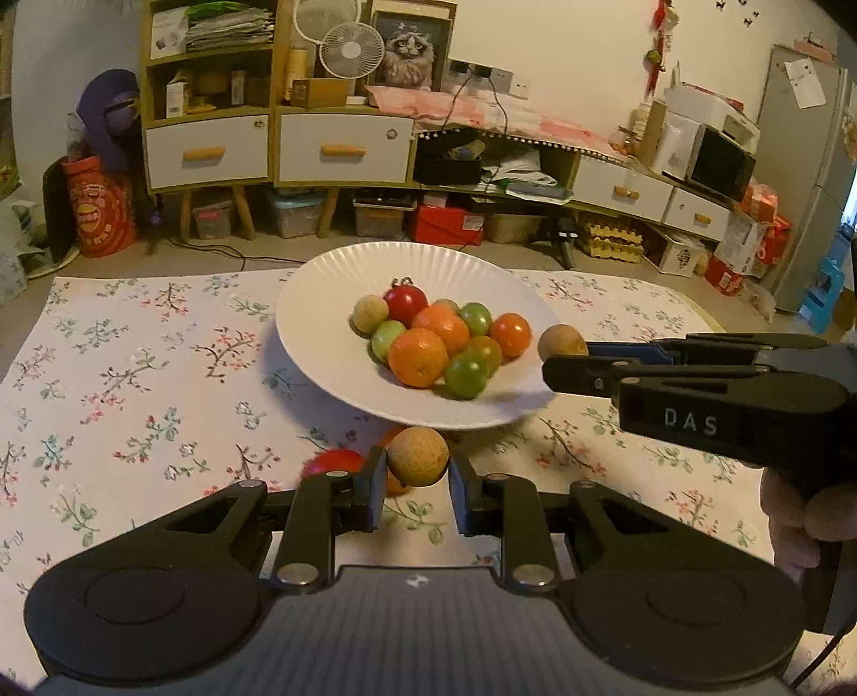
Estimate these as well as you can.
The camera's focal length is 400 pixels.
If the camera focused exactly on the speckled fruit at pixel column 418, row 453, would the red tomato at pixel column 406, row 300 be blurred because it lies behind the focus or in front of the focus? behind the focus
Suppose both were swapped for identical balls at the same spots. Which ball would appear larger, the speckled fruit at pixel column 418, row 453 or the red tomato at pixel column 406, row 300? the speckled fruit
